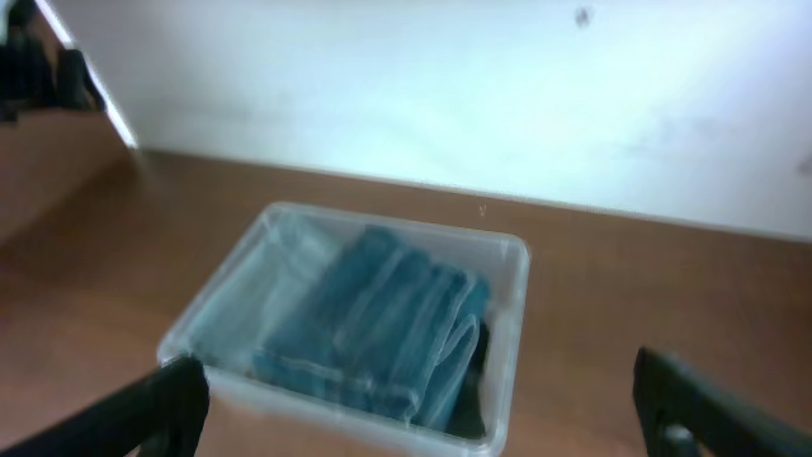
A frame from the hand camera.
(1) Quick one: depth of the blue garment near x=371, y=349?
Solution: Approximately 46.8 cm
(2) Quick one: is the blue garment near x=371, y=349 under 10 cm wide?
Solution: Nope
